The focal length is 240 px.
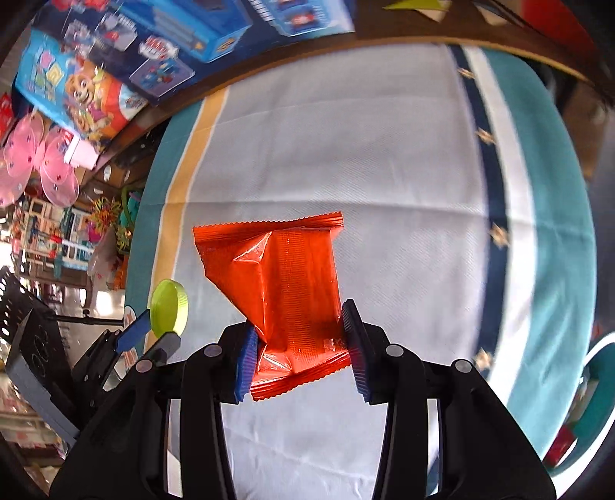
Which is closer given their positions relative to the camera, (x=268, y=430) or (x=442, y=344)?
(x=442, y=344)

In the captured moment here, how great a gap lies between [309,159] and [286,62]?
169mm

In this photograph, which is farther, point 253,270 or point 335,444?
point 335,444

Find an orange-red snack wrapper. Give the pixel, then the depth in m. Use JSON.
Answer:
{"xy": [286, 284], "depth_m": 0.107}

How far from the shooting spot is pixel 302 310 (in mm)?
106

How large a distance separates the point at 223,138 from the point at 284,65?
0.433 feet

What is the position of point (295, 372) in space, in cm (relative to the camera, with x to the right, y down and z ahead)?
(-0.4, 6.1, 10.5)

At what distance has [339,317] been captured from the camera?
108 millimetres

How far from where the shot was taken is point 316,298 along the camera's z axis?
10.8cm

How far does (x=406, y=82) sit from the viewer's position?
0.594 feet

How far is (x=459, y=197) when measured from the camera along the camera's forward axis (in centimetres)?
15.0

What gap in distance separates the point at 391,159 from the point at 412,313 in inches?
4.87

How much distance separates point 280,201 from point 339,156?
0.07 m

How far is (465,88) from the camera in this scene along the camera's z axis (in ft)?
0.51

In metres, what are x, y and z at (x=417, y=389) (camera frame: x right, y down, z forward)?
(0.035, 0.043, 0.057)

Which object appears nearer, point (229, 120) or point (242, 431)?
point (242, 431)

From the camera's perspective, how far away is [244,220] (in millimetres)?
227

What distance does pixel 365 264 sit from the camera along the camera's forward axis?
0.17 meters

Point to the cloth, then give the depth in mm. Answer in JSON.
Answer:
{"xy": [346, 134], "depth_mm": 199}
